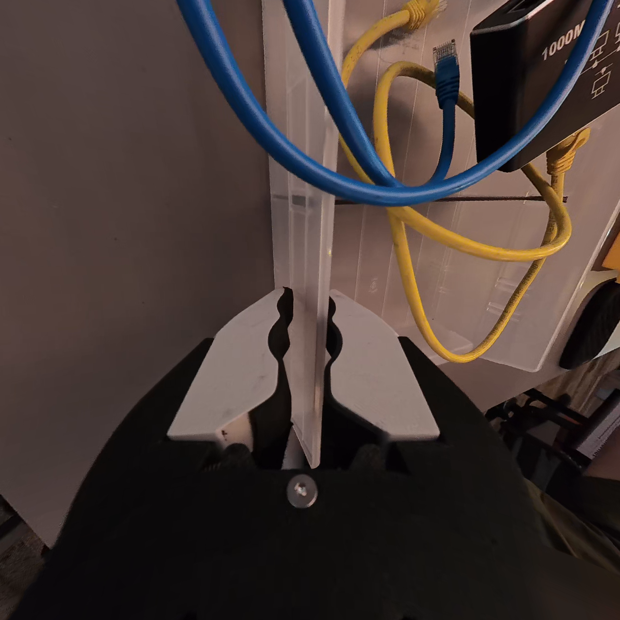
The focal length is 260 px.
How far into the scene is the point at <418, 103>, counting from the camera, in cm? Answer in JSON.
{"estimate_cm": 19.0}
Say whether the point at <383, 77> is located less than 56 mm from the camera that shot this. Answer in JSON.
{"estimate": false}
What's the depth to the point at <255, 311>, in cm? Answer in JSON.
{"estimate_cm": 10.8}
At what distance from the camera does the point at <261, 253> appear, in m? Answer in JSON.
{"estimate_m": 0.186}
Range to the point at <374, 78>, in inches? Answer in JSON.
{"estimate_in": 6.7}
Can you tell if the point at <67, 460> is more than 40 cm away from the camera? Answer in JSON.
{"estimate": false}
